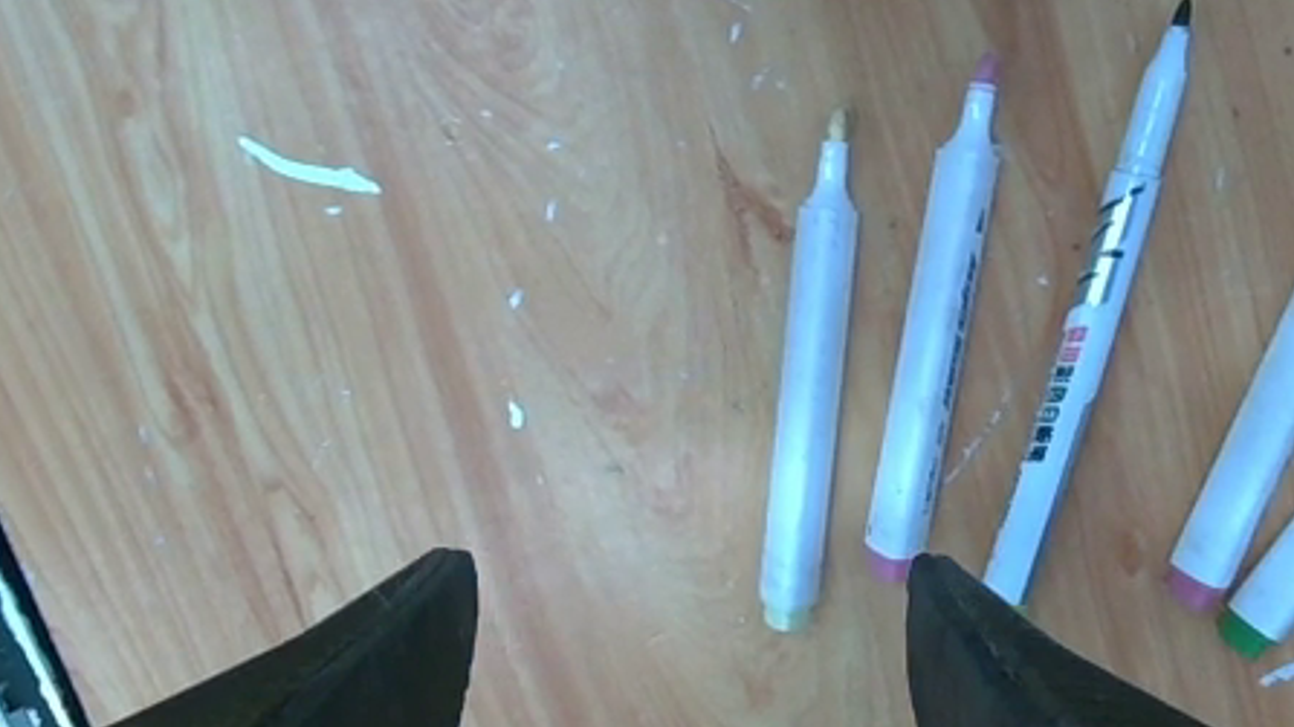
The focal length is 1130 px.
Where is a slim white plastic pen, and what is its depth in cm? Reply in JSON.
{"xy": [823, 224], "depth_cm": 23.3}
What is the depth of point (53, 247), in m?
0.26
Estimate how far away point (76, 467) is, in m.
0.27
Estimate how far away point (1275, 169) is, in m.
0.23
